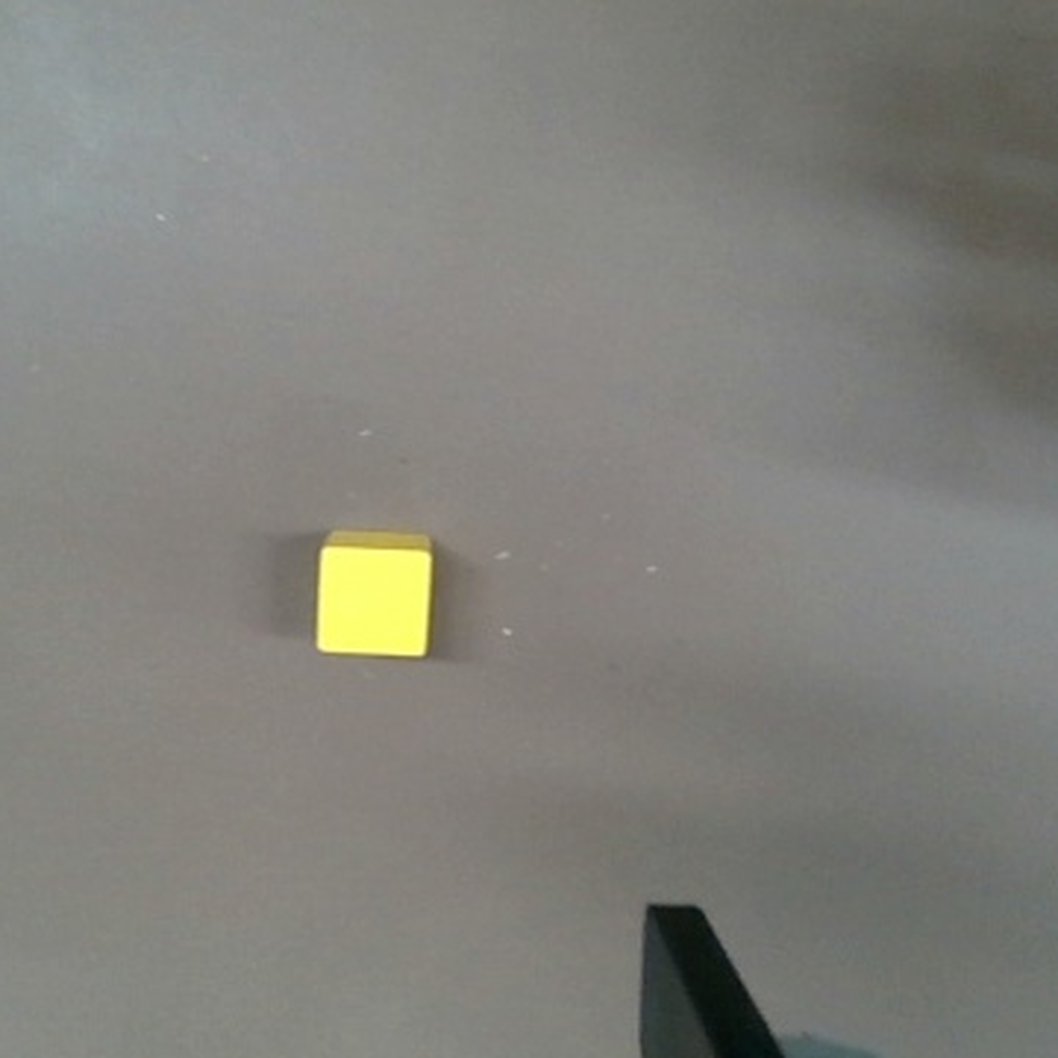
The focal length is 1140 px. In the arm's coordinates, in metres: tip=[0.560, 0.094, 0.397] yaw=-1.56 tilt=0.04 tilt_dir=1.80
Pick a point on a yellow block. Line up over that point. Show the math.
Yellow block: at (377, 574)
Spot straight below the gripper: (397, 553)
Error right in the image ≈ -0.009 m
Error up in the image ≈ -0.010 m
Image right, in the arm's axes = (cos(yaw), sin(yaw)) = (cos(-1.56), sin(-1.56)) = (0.011, -1.000)
Image up, in the arm's axes = (-sin(yaw), cos(yaw)) = (1.000, 0.011)
Move = error right × image right + error up × image up = -0.009 × (0.011, -1.000) + (-0.010) × (1.000, 0.011) = (-0.010, 0.009) m
New position = tip + move = (0.560, 0.094) + (-0.010, 0.009) = (0.550, 0.103) m
Distance to move = √((-0.010)² + 0.009²) = 0.013 m
Lined up already (within 0.02 m)? 0.013 < 0.02, so yes
